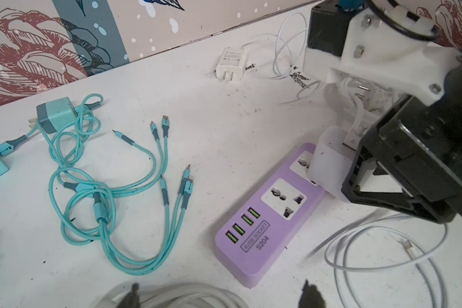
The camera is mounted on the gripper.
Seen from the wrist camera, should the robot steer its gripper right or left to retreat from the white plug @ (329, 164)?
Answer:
Left
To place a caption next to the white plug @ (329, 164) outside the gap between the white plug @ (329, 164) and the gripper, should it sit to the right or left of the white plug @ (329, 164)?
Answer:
Right
